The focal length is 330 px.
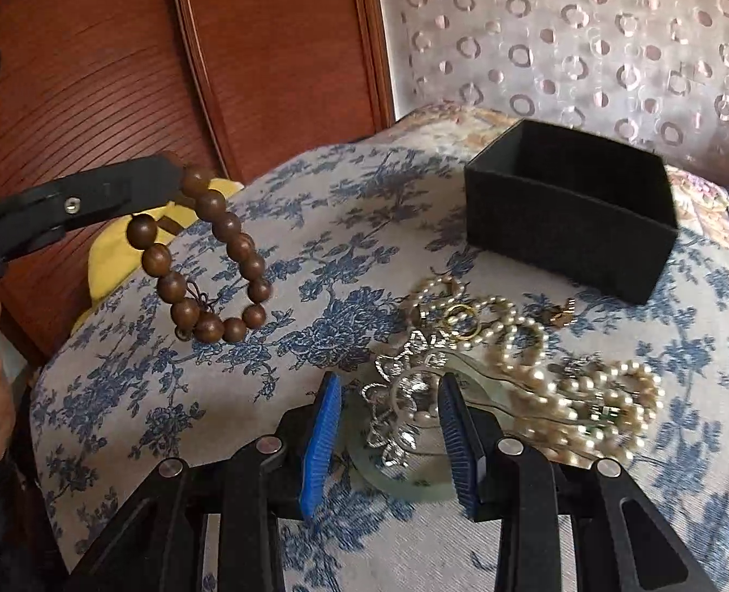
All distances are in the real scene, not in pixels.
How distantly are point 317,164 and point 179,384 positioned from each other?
0.283m

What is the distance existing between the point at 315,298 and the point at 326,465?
12.8 centimetres

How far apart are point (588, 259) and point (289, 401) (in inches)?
6.93

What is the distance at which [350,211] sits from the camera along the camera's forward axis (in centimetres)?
26.8

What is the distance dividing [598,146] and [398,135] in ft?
3.050

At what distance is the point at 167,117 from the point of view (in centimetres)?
63.4

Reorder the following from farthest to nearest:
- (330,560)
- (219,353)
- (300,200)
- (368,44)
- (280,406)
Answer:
(368,44) > (300,200) > (219,353) > (280,406) > (330,560)

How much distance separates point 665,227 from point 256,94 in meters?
0.975

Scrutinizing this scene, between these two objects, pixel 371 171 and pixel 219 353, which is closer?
pixel 219 353

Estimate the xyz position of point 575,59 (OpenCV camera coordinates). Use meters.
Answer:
(1.111, -1.304, 1.189)

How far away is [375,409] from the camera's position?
5.37 inches

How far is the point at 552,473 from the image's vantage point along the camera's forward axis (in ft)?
0.197

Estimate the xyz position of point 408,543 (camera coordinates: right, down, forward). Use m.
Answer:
(0.015, 0.093, 0.099)

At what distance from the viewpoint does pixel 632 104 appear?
44.78 inches

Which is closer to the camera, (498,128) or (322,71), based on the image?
(322,71)

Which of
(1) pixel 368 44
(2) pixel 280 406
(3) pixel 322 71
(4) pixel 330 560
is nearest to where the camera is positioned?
(4) pixel 330 560

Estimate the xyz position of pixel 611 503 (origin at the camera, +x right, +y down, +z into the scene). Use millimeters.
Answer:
(53, 46, 47)

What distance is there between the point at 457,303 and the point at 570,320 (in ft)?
0.208

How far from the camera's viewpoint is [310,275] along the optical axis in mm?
218

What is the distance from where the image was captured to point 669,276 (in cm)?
15.4

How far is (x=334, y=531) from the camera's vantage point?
0.107m

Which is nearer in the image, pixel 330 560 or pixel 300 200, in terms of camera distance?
pixel 330 560

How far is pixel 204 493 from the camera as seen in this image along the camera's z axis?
65mm
